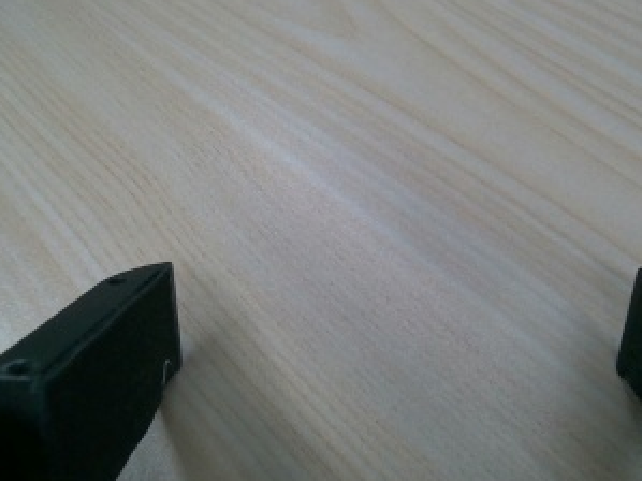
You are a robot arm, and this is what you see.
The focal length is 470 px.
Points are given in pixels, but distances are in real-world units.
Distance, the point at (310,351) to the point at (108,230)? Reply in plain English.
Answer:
The distance of the point at (310,351) from the point at (108,230) is about 5.8 cm.
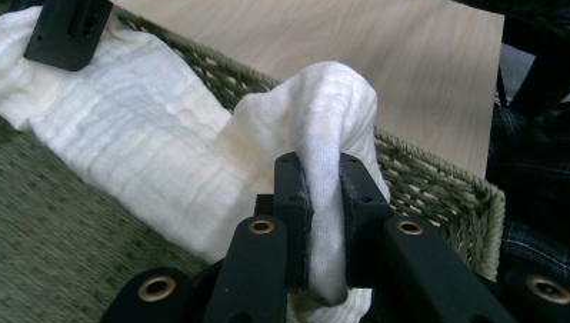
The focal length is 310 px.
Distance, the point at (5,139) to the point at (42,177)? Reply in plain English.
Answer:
The distance of the point at (5,139) from the point at (42,177) is about 5.5 cm.
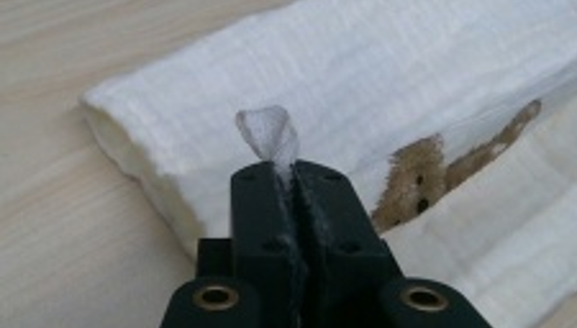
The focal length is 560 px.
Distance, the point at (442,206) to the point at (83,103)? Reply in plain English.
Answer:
The distance of the point at (442,206) from the point at (83,103) is about 13.0 cm.
